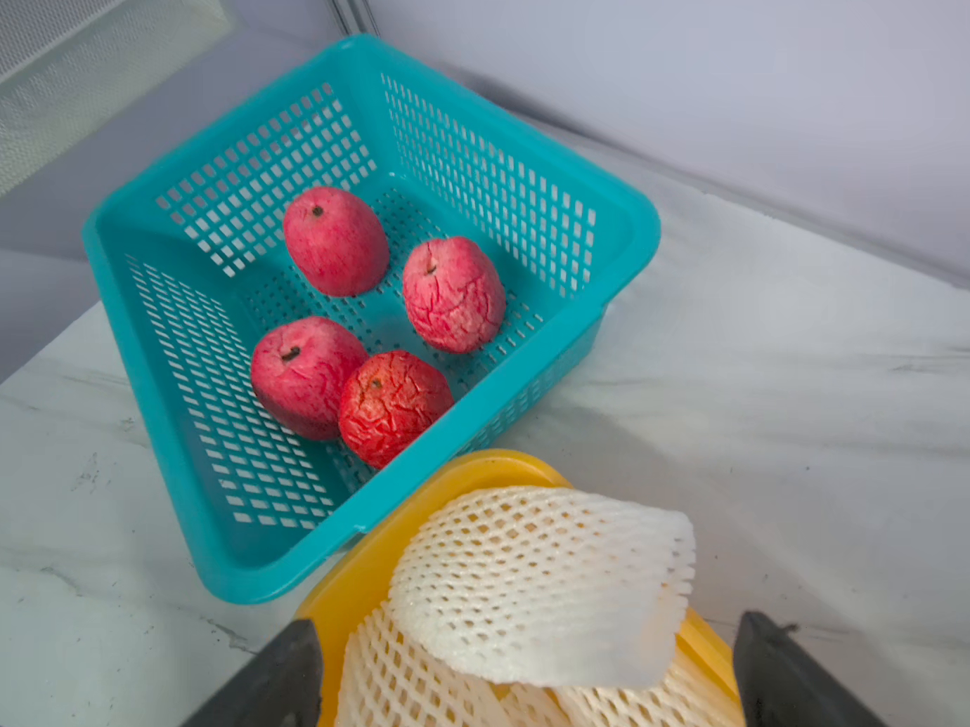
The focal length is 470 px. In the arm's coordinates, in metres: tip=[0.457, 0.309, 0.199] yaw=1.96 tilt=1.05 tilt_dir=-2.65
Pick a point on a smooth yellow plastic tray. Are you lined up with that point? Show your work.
Smooth yellow plastic tray: pixel (351, 596)
Where the gripper would land if lowered straight down: (561, 664)
Error right in the picture ≈ -0.110 m
Error up in the picture ≈ 0.030 m
Picture right, in the arm's axes = (cos(yaw), sin(yaw)) = (cos(1.96), sin(1.96)) = (-0.379, 0.925)
Picture up, in the arm's axes = (-sin(yaw), cos(yaw)) = (-0.925, -0.379)
Move = error right · picture right + error up · picture up = -0.110 · (-0.379, 0.925) + 0.030 · (-0.925, -0.379) = (0.014, -0.113) m
New position = tip + move = (0.457, 0.309) + (0.014, -0.113) = (0.471, 0.196) m
Distance to move = √(0.014² + (-0.113)²) = 0.114 m
Lined up (within 0.02 m)? 0.114 ≥ 0.02, so no
